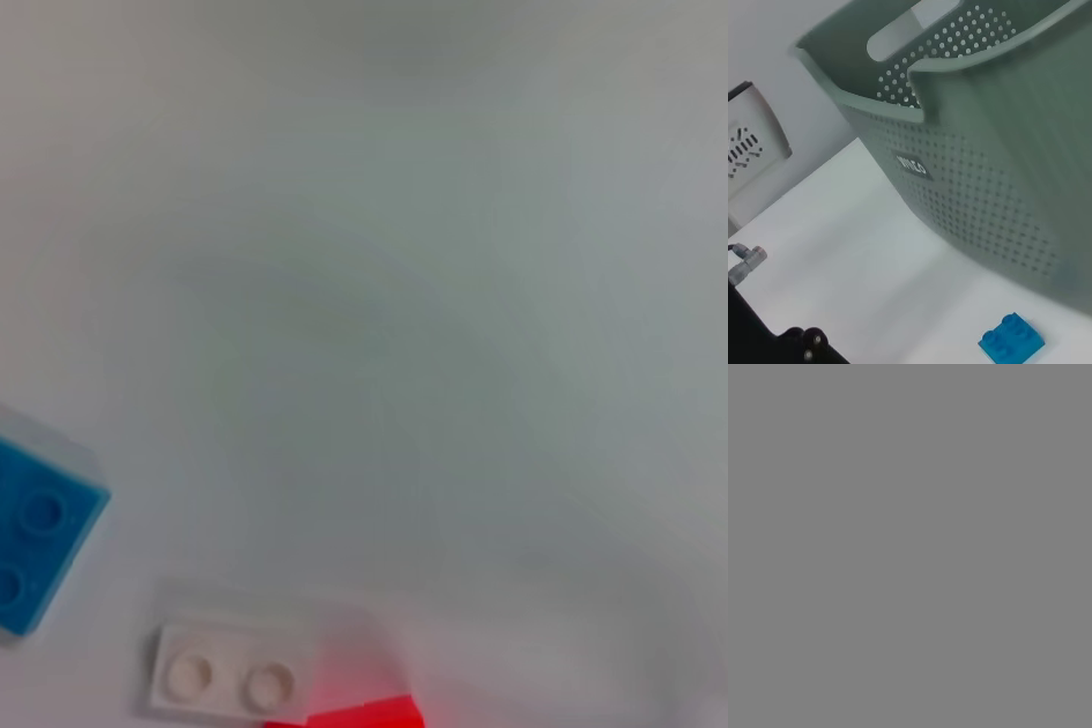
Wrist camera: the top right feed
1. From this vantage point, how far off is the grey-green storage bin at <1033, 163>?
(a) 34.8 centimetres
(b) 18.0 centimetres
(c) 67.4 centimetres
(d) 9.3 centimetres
(a)
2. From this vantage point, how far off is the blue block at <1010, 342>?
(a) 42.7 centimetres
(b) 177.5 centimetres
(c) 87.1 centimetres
(a)
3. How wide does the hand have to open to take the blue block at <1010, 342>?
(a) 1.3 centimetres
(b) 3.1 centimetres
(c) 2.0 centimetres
(b)
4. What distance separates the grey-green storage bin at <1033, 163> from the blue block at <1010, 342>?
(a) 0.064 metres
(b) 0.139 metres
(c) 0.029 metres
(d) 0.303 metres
(b)
